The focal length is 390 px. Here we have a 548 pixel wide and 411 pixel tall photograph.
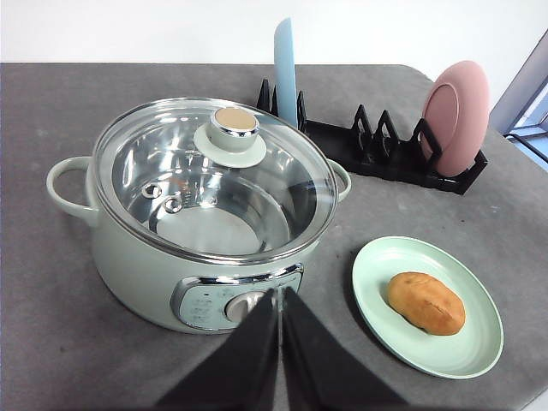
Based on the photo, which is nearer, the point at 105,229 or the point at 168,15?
the point at 105,229

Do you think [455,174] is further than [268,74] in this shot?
No

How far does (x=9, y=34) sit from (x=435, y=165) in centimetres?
75.3

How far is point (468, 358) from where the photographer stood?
474 millimetres

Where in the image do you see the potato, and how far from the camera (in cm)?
(425, 301), 46.3 cm

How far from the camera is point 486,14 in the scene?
1211 mm

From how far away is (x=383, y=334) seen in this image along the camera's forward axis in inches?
18.39

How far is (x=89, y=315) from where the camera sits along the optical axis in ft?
1.296

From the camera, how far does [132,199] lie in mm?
434

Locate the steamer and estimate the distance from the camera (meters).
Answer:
(206, 223), 0.498 meters

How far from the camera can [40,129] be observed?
22.39 inches

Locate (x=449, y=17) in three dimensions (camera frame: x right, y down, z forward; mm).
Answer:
(476, -541, 1129)

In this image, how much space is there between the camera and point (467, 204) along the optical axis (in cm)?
72.5

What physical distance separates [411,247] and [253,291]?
31.8 centimetres

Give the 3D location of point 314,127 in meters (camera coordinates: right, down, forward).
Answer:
(0.058, -0.151, 0.756)

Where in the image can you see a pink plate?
(454, 116)

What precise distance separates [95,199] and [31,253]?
157 millimetres

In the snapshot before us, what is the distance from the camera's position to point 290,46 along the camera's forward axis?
0.535 meters

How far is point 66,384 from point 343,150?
56.0 centimetres

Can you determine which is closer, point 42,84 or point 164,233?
point 164,233
